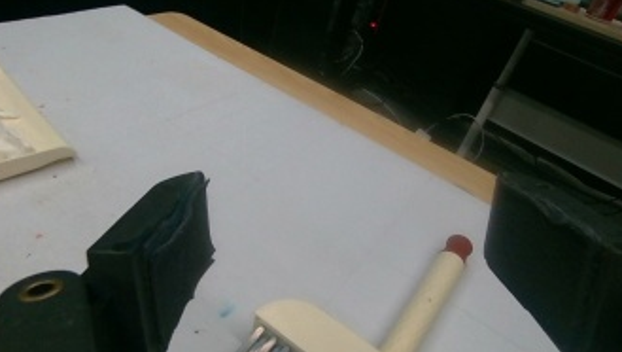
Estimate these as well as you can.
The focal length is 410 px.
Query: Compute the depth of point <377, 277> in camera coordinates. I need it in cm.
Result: Roughly 31.3 centimetres.
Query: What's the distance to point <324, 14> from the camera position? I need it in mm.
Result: I'd say 1561 millimetres.
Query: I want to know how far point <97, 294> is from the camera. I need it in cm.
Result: 6.8 centimetres from the camera.
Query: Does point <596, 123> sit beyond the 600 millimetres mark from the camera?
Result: yes
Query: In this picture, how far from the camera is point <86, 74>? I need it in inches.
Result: 17.6 inches.
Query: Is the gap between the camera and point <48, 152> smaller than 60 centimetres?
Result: yes
